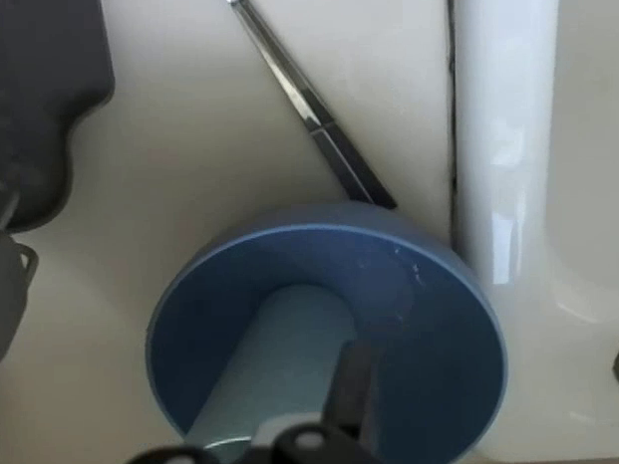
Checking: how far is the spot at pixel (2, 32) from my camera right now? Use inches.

~13.0 in

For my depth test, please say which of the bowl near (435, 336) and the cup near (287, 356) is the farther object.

the bowl

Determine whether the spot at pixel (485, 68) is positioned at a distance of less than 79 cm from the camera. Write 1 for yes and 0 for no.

1

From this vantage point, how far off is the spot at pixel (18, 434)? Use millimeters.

~488 mm

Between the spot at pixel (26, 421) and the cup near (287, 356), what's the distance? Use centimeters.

~23.2 cm

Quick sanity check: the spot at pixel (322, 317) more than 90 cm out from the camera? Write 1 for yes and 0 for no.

0

